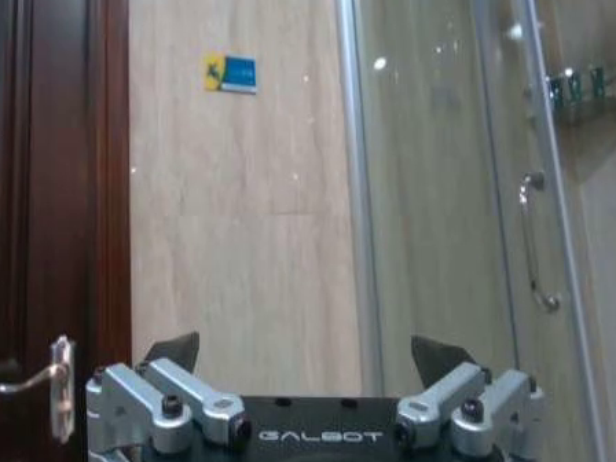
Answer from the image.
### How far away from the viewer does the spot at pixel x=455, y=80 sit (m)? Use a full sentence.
The depth of the spot at pixel x=455, y=80 is 0.842 m.

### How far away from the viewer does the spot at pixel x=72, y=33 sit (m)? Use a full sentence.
The depth of the spot at pixel x=72, y=33 is 0.929 m.

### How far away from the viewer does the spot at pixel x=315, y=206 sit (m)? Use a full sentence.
The depth of the spot at pixel x=315, y=206 is 1.031 m.

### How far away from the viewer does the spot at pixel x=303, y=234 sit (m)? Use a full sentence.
The depth of the spot at pixel x=303, y=234 is 1.009 m.

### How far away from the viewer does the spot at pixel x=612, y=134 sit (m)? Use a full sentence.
The depth of the spot at pixel x=612, y=134 is 1.393 m.

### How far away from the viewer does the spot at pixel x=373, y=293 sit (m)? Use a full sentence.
The depth of the spot at pixel x=373, y=293 is 1.023 m.

